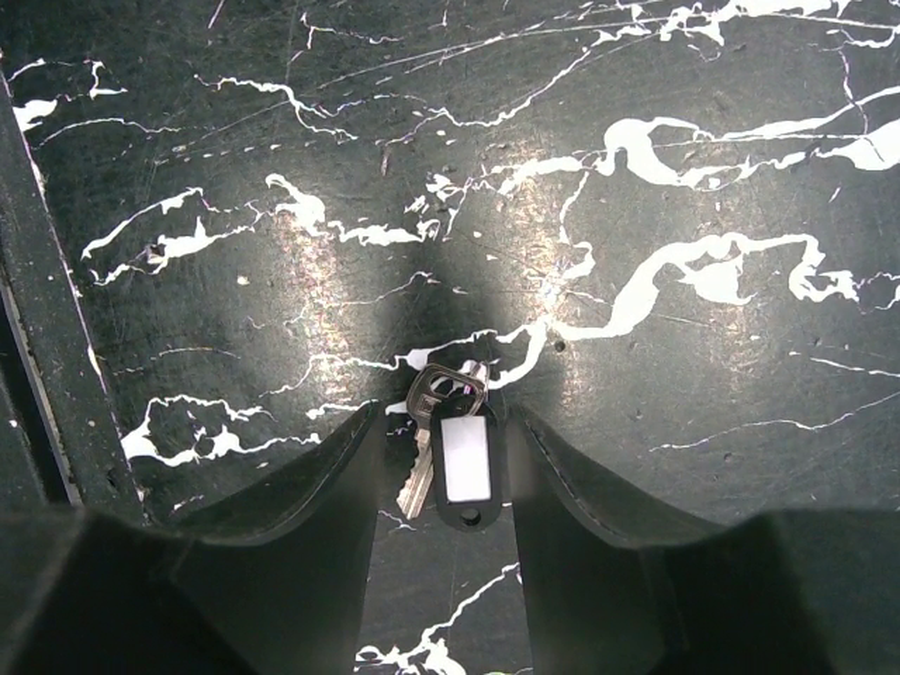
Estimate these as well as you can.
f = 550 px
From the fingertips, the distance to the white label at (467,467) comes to 3.8 cm.
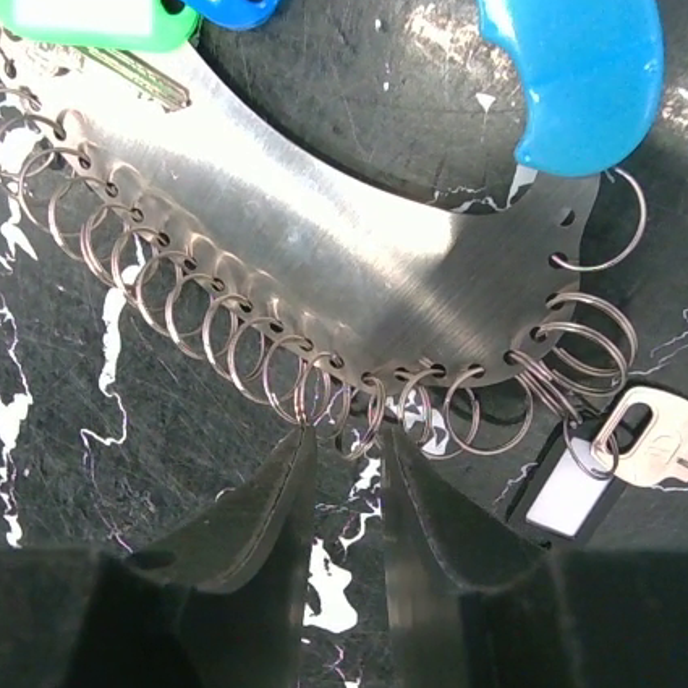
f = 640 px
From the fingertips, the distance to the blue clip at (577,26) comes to 9.7 cm.
